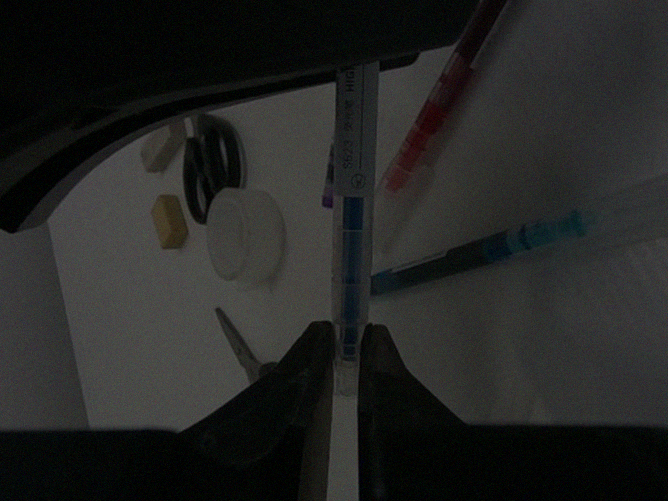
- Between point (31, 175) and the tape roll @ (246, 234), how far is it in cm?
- 15.3 cm
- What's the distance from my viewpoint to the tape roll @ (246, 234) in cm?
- 28.7 cm
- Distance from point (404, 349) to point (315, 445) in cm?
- 12.7 cm
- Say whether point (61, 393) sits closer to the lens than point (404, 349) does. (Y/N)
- N
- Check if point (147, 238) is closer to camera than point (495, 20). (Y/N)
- N
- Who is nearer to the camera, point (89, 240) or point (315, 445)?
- point (315, 445)
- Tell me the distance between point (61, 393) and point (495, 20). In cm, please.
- 67.0 cm
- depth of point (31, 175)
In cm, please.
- 13.6 cm
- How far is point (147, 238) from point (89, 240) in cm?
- 16.3 cm
